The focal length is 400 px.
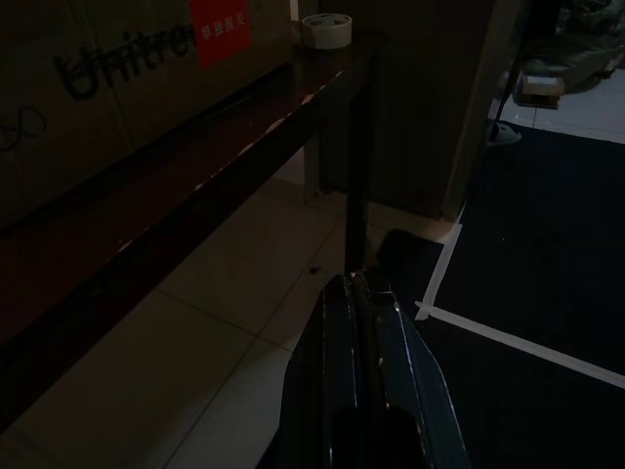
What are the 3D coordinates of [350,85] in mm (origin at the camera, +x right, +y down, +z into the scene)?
(54, -232, 625)

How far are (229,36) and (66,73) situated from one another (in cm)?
20.2

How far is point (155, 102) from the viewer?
39.4 centimetres

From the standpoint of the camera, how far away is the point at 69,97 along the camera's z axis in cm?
31.5

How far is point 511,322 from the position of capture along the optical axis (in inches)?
43.56

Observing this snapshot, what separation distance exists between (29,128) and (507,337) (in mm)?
1123

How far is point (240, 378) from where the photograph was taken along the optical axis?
98.6cm

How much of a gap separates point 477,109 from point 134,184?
1.048 m

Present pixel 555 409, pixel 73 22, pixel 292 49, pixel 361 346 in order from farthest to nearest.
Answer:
pixel 555 409 → pixel 292 49 → pixel 73 22 → pixel 361 346

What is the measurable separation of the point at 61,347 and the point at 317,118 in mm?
405

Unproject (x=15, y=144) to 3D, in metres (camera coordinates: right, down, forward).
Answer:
(-0.222, -0.065, 0.293)

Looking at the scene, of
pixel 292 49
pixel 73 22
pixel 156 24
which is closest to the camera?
pixel 73 22

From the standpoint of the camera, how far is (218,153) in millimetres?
395

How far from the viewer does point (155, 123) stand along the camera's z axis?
40.4 cm

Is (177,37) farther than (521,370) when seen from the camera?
No

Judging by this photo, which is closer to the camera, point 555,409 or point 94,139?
point 94,139

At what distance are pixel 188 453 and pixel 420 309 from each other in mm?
695

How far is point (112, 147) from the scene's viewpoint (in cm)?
36.6

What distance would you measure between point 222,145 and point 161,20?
0.405ft

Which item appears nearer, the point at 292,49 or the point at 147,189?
the point at 147,189

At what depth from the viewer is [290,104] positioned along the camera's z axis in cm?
48.8

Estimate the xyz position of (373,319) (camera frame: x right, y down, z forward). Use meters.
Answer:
(0.011, 0.017, 0.079)

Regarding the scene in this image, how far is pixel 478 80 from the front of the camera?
108.4 centimetres
